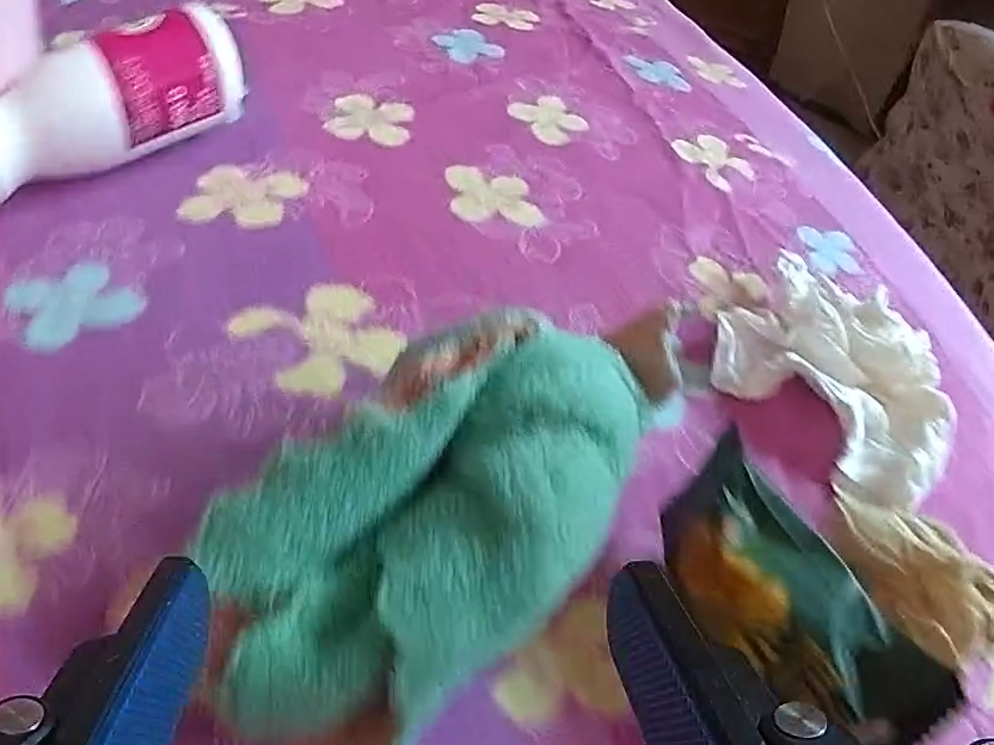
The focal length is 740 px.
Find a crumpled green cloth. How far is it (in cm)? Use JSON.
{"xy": [418, 502], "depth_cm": 14.4}
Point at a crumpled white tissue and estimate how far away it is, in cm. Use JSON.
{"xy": [848, 358], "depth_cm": 21.5}
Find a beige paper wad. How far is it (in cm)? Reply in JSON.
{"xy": [938, 585], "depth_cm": 13.8}
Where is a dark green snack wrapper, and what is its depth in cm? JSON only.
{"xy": [765, 585], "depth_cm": 14.3}
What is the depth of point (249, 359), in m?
0.201
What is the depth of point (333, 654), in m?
0.129
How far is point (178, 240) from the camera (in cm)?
22.8
